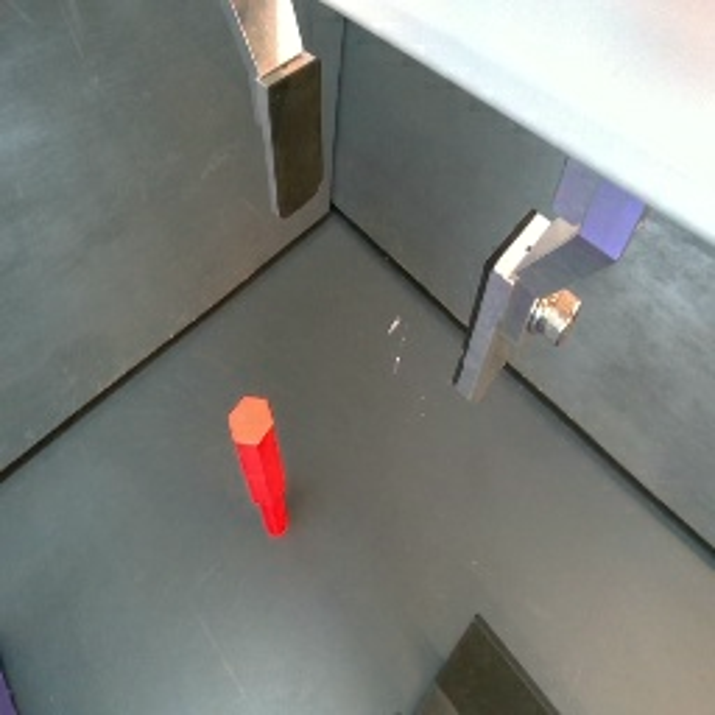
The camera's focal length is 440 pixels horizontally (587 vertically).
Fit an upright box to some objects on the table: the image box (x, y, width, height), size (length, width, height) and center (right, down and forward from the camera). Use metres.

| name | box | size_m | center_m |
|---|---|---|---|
| red hexagonal peg | [229, 397, 59, 139] | [0.021, 0.021, 0.101] | [-0.053, 0.055, 0.253] |

